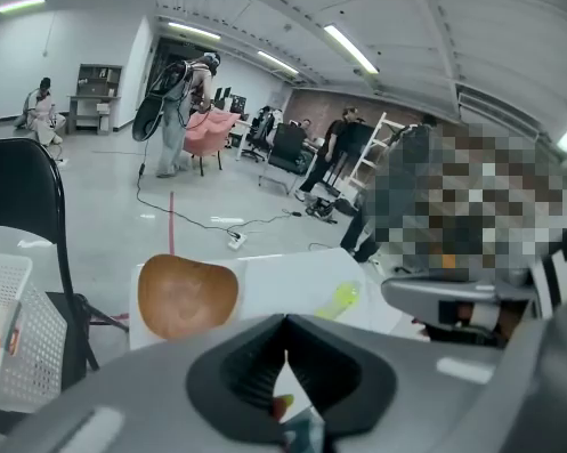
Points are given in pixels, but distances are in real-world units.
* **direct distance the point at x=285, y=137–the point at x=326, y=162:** 74.5cm.
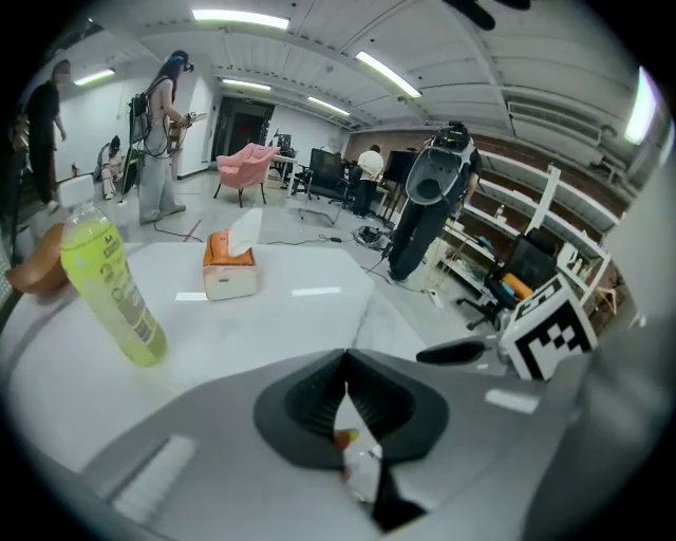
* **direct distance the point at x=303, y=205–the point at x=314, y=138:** 361.4cm.
